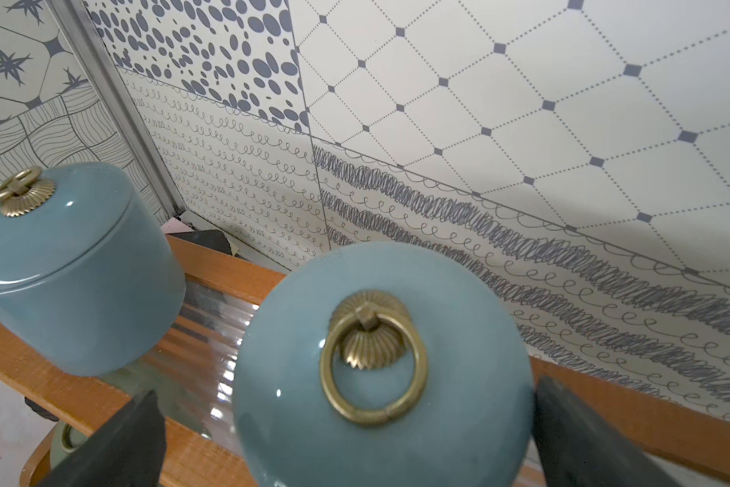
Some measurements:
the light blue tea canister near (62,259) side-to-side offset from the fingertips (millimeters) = left 115
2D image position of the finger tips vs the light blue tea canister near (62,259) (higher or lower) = lower
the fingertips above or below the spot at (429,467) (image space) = above
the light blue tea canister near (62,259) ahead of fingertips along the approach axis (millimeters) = 63
